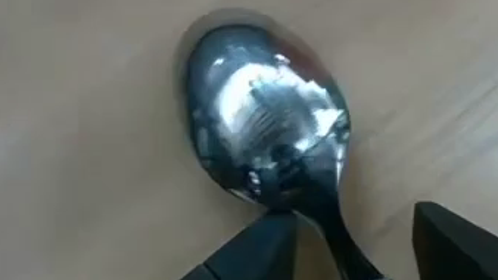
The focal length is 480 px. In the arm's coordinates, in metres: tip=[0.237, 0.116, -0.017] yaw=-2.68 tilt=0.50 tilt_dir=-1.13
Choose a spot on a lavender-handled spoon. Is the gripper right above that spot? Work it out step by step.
Lavender-handled spoon: pixel (286, 154)
Where the gripper would land: (361, 226)
Gap right in the image ~ -0.016 m
Gap up in the image ~ 0.015 m
Image right, in the arm's axes = (cos(yaw), sin(yaw)) = (cos(-2.68), sin(-2.68)) = (-0.895, -0.445)
Image up, in the arm's axes = (-sin(yaw), cos(yaw)) = (0.445, -0.895)
Move = gap right * image right + gap up * image up = -0.016 * (-0.895, -0.445) + 0.015 * (0.445, -0.895) = (0.021, -0.006) m
Goal = tip + move = (0.237, 0.116) + (0.021, -0.006) = (0.258, 0.110) m
Length of the move = sqrt(0.021**2 + (-0.006)**2) = 0.022 m
Lined up (within 0.02 m)? 0.022 >= 0.02, so no
